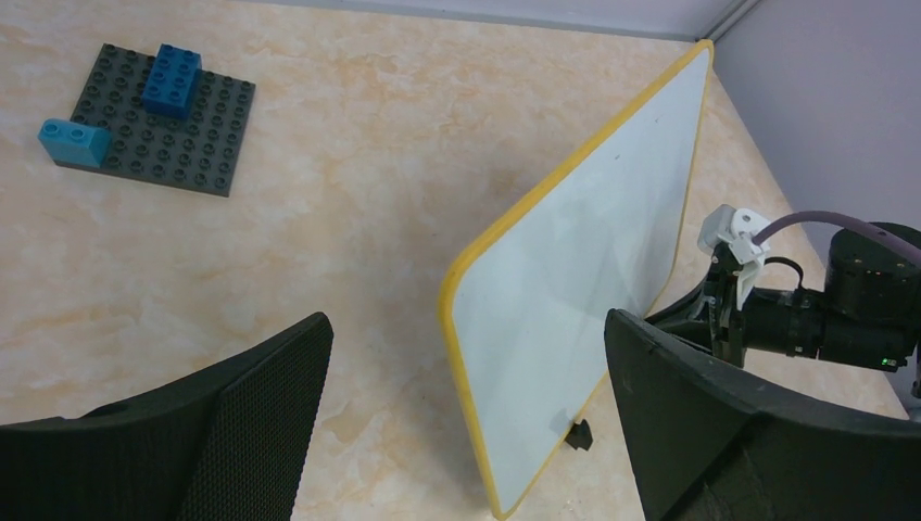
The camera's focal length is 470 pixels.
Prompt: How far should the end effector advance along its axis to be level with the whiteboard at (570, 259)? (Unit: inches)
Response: ~4.6 inches.

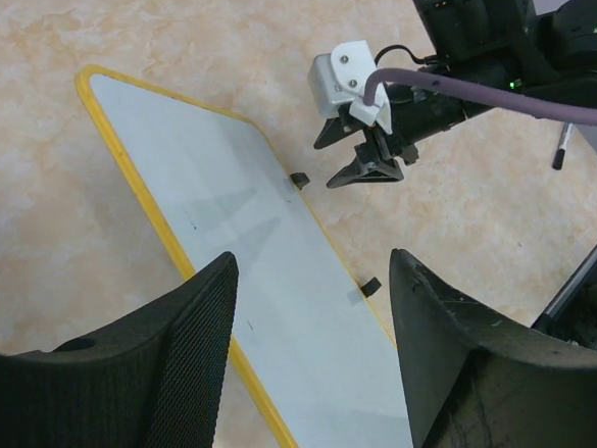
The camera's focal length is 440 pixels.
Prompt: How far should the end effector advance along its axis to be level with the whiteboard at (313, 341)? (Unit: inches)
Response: ~1.6 inches.

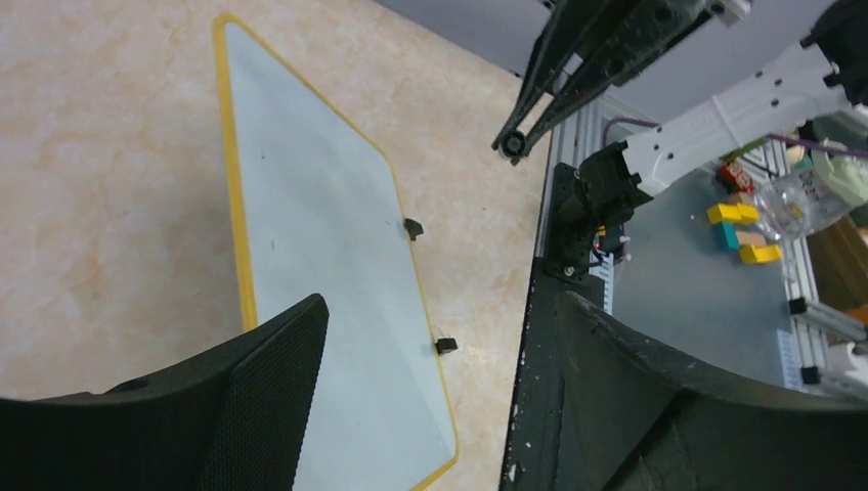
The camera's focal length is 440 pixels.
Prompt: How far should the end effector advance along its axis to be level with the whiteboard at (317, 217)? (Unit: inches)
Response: ~5.8 inches.

